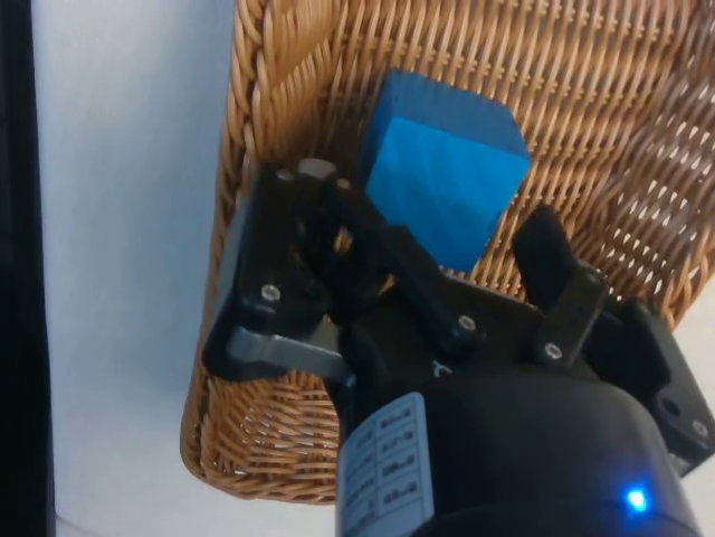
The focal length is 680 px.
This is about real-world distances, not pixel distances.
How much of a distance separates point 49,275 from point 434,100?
215 mm

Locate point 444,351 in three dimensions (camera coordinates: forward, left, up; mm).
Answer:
(143, -18, -15)

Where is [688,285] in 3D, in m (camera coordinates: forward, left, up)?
(0.262, -0.126, -0.002)

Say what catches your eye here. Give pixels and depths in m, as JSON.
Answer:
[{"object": "blue cube", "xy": [444, 168], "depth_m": 0.226}]

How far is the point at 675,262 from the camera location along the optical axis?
0.858 ft

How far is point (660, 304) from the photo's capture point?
0.875 ft

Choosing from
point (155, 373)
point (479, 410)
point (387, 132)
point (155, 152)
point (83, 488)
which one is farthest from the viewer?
point (83, 488)

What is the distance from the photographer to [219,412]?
0.311 m

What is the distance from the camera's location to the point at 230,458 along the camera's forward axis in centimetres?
33.1

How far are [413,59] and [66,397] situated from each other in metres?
0.274

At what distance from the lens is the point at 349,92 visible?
26.7 centimetres

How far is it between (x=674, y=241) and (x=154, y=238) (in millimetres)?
227

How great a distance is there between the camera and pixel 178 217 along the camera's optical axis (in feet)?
1.044

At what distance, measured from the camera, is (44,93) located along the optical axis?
0.928 feet

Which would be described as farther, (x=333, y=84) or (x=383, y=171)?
(x=333, y=84)

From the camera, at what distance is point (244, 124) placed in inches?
8.64

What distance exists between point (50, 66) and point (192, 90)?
2.22 inches
